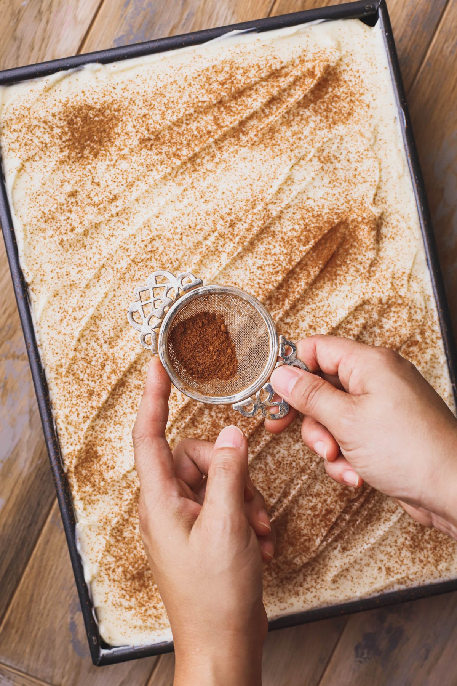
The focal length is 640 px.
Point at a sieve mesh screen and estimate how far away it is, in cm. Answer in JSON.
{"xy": [241, 339], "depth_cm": 35.8}
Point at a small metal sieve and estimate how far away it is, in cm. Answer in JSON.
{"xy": [241, 330], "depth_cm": 35.9}
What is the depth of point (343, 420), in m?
0.32
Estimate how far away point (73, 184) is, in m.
0.39
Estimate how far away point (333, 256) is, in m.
0.39
